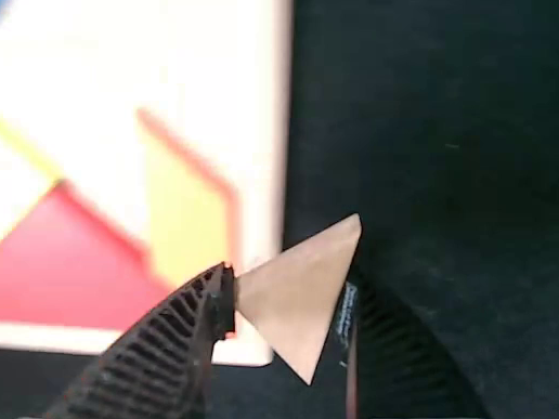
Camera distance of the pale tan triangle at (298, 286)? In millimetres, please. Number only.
119
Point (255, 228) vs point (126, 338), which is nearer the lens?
point (126, 338)
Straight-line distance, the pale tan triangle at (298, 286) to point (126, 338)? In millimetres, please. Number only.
41
